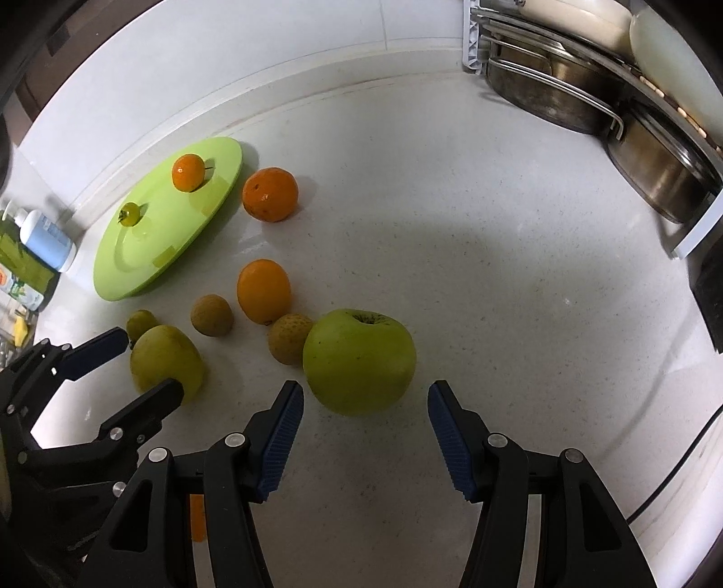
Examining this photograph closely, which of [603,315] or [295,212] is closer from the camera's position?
[603,315]

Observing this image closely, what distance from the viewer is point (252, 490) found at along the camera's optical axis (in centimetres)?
6.0

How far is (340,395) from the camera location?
0.11 meters

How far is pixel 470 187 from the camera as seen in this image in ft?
0.63

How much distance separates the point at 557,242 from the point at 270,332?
201 mm

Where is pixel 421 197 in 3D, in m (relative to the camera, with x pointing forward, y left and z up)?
(0.191, -0.041, 0.084)

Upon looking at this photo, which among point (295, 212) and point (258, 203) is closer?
point (258, 203)

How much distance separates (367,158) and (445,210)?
0.09 m

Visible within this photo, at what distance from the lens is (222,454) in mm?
66

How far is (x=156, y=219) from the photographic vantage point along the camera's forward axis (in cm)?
22.9

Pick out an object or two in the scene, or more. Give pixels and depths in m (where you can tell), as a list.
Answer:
- large yellow-green fruit [166,361]: 0.120 m
- blue bottle [48,240]
- green apple [359,361]: 0.104 m
- tangerine [270,194]: 0.171 m
- small yellow-green tomato [130,214]
- lime-green plate [135,266]: 0.203 m

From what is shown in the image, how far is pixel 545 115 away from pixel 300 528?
454 millimetres

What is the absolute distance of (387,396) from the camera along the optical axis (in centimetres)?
10.8

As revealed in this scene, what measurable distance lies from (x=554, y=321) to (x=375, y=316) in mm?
114

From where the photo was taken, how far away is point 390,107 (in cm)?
25.6

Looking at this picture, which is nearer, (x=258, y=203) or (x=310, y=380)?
(x=310, y=380)

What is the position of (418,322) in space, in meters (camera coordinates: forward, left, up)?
(0.154, -0.030, -0.006)

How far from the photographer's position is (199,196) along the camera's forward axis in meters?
0.23
